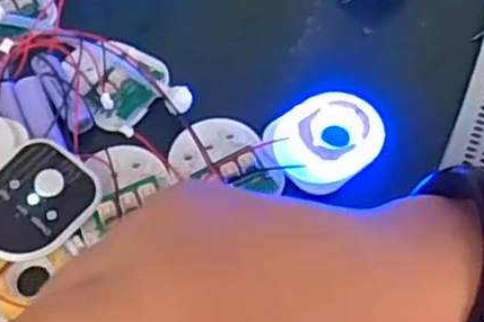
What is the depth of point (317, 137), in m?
0.37
